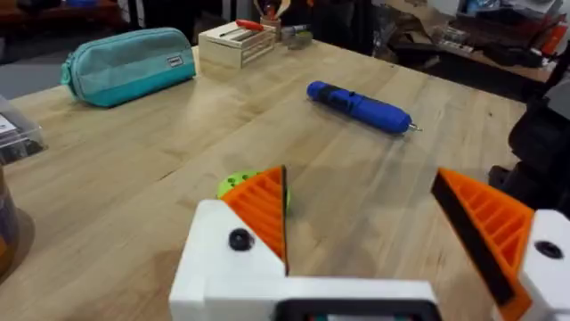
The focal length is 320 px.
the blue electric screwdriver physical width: 0.043 m
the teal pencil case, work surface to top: 0.094 m
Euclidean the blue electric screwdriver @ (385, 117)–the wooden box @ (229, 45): 0.377 m
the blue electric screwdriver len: 0.227 m
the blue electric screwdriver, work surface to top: 0.041 m
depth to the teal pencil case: 0.524 m
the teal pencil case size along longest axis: 0.225 m
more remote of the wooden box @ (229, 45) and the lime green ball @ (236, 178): the wooden box
